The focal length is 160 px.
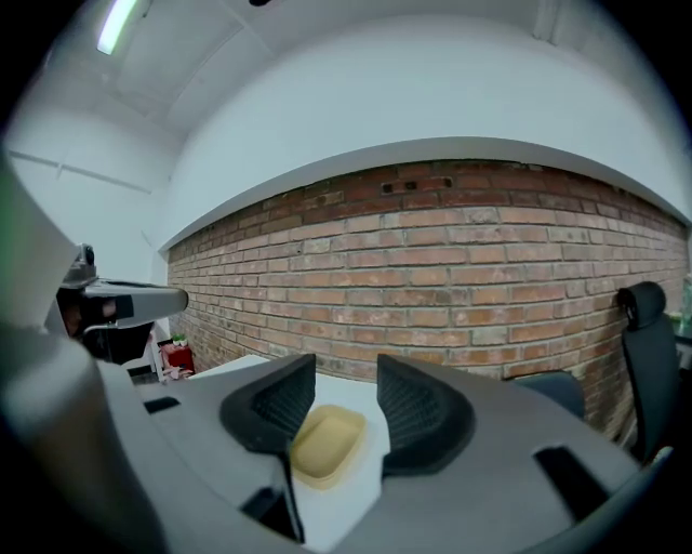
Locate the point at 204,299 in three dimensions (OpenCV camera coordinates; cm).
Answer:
(-89.9, 15.1, 84.5)

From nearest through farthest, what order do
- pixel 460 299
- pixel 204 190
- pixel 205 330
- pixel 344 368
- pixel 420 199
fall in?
pixel 460 299, pixel 420 199, pixel 344 368, pixel 204 190, pixel 205 330

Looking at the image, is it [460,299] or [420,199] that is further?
[420,199]

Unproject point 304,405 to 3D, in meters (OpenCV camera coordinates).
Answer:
(-0.025, 0.078, 0.082)

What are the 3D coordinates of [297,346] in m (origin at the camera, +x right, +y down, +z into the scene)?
(-0.178, 0.264, 0.563)

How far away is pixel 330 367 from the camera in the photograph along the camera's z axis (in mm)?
512

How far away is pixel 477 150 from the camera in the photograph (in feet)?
1.02

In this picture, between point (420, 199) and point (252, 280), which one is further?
point (252, 280)

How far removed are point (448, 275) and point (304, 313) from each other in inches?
18.68

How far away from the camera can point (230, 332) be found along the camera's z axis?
72.0 centimetres

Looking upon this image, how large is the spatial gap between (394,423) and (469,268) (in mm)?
452

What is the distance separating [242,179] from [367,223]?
20.94 inches

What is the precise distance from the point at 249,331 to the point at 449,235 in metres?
0.86

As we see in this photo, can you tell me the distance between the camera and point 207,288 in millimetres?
836

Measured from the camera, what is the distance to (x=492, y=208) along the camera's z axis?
0.36 m

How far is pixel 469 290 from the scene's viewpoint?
0.38 meters

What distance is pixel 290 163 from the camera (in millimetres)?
448

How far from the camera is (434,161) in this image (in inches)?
16.70

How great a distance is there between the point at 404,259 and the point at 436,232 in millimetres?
121

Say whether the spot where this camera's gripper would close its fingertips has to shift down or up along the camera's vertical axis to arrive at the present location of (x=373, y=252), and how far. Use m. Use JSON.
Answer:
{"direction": "up", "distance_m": 0.122}

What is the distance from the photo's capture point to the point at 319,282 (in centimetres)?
54.4

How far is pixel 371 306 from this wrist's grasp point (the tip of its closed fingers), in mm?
385

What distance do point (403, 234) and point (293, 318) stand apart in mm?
474

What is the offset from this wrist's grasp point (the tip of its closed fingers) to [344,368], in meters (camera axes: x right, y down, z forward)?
(0.001, 0.253, 0.388)

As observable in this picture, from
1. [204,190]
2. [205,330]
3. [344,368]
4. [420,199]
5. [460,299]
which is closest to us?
[460,299]

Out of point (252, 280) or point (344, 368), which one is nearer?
point (344, 368)

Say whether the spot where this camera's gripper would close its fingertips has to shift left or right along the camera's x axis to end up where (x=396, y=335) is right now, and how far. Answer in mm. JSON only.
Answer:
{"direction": "right", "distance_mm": 152}
